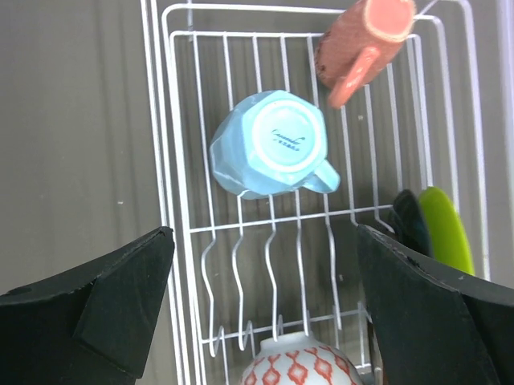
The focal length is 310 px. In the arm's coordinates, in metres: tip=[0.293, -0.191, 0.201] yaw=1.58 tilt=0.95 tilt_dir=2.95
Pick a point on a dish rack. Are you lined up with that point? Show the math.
Dish rack: pixel (254, 262)
Spot straight below the gripper: (218, 220)
Error right in the image ≈ 0.038 m
Error up in the image ≈ -0.045 m
Image right, in the arm's axes = (cos(yaw), sin(yaw)) = (cos(1.58), sin(1.58)) = (-0.009, 1.000)
Image up, in the arm's axes = (-sin(yaw), cos(yaw)) = (-1.000, -0.009)
Move = error right · image right + error up · image up = 0.038 · (-0.009, 1.000) + (-0.045) · (-1.000, -0.009) = (0.045, 0.038) m
Goal = tip + move = (0.293, -0.191) + (0.045, 0.038) = (0.338, -0.153) m
Distance to move = √(0.045² + 0.038²) = 0.059 m
Lined up (within 0.02 m)? 0.059 ≥ 0.02, so no
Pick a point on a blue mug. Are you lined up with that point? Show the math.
Blue mug: pixel (268, 147)
Spot straight below the gripper: (218, 220)
Error right in the image ≈ 0.016 m
Error up in the image ≈ 0.051 m
Image right, in the arm's axes = (cos(yaw), sin(yaw)) = (cos(1.58), sin(1.58)) = (-0.009, 1.000)
Image up, in the arm's axes = (-sin(yaw), cos(yaw)) = (-1.000, -0.009)
Move = error right · image right + error up · image up = 0.016 · (-0.009, 1.000) + 0.051 · (-1.000, -0.009) = (-0.051, 0.016) m
Goal = tip + move = (0.293, -0.191) + (-0.051, 0.016) = (0.242, -0.175) m
Distance to move = √((-0.051)² + 0.016²) = 0.053 m
Lined up (within 0.02 m)? 0.053 ≥ 0.02, so no
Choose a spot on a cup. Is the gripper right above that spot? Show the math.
Cup: pixel (363, 40)
Spot straight below the gripper: (218, 220)
Error right in the image ≈ 0.105 m
Error up in the image ≈ 0.150 m
Image right, in the arm's axes = (cos(yaw), sin(yaw)) = (cos(1.58), sin(1.58)) = (-0.009, 1.000)
Image up, in the arm's axes = (-sin(yaw), cos(yaw)) = (-1.000, -0.009)
Move = error right · image right + error up · image up = 0.105 · (-0.009, 1.000) + 0.150 · (-1.000, -0.009) = (-0.151, 0.104) m
Goal = tip + move = (0.293, -0.191) + (-0.151, 0.104) = (0.142, -0.087) m
Distance to move = √((-0.151)² + 0.104²) = 0.183 m
Lined up (within 0.02 m)? 0.183 ≥ 0.02, so no
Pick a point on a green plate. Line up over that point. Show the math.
Green plate: pixel (452, 250)
Spot straight below the gripper: (218, 220)
Error right in the image ≈ 0.169 m
Error up in the image ≈ -0.022 m
Image right, in the arm's axes = (cos(yaw), sin(yaw)) = (cos(1.58), sin(1.58)) = (-0.009, 1.000)
Image up, in the arm's axes = (-sin(yaw), cos(yaw)) = (-1.000, -0.009)
Move = error right · image right + error up · image up = 0.169 · (-0.009, 1.000) + (-0.022) · (-1.000, -0.009) = (0.020, 0.169) m
Goal = tip + move = (0.293, -0.191) + (0.020, 0.169) = (0.313, -0.022) m
Distance to move = √(0.020² + 0.169²) = 0.170 m
Lined up already (within 0.02 m)? 0.170 ≥ 0.02, so no
